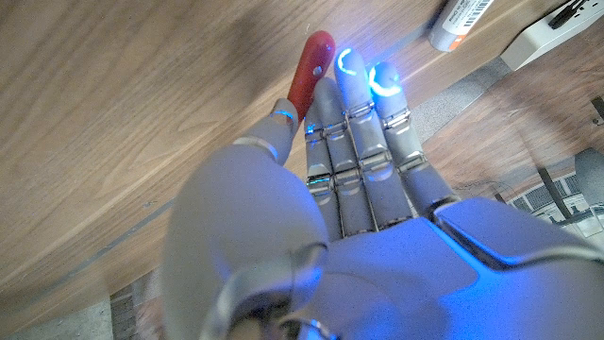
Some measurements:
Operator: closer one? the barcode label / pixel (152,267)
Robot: the barcode label
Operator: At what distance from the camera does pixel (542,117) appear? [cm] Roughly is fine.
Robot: 47 cm
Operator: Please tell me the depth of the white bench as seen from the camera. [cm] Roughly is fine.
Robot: The camera can't see the white bench from here.
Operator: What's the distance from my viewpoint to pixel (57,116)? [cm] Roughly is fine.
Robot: 14 cm
